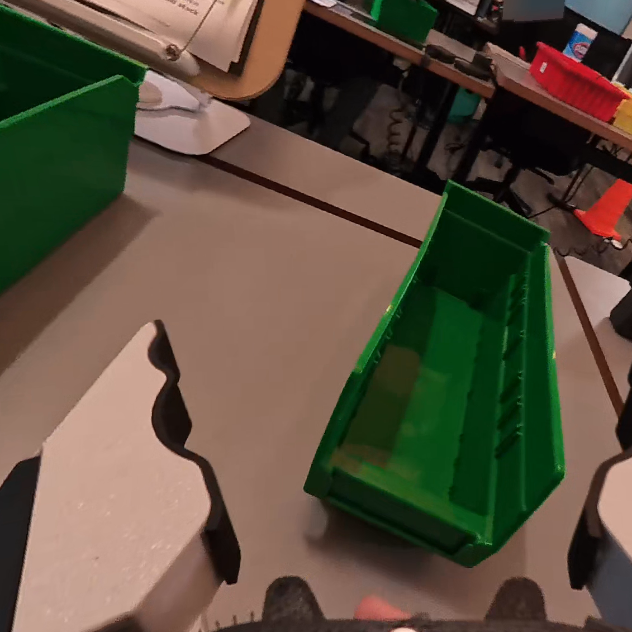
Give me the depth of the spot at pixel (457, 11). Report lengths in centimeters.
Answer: About 223.8 centimeters.
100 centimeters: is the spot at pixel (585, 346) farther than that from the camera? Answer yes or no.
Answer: No.
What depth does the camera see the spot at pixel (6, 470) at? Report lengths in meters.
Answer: Depth: 0.236 meters.
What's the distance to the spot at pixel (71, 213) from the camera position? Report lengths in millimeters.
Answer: 354 millimeters.
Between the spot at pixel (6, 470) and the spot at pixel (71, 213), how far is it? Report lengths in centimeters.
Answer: Estimated: 18.5 centimeters.
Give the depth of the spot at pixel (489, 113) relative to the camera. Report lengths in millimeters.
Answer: It's about 1764 millimeters away.
